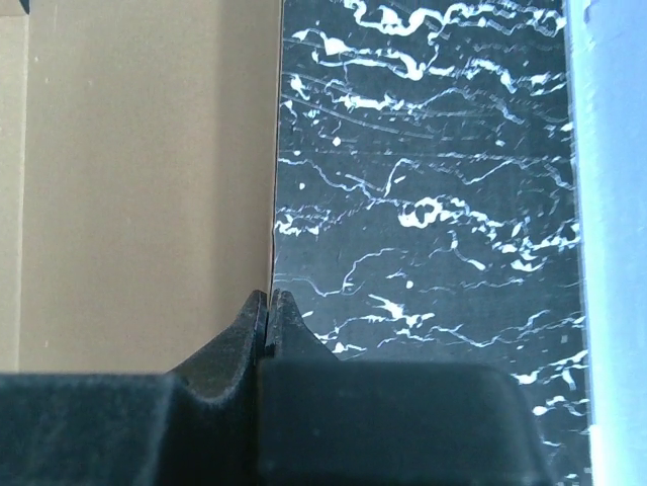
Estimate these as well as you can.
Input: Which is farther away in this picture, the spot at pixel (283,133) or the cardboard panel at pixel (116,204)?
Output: the spot at pixel (283,133)
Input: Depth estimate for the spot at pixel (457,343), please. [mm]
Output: 399 millimetres
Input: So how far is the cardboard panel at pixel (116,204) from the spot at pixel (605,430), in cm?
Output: 49.5 centimetres
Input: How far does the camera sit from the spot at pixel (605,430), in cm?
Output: 45.0 centimetres
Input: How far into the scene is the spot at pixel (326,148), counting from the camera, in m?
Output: 0.362 metres
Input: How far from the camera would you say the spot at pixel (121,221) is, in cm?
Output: 25.8 centimetres
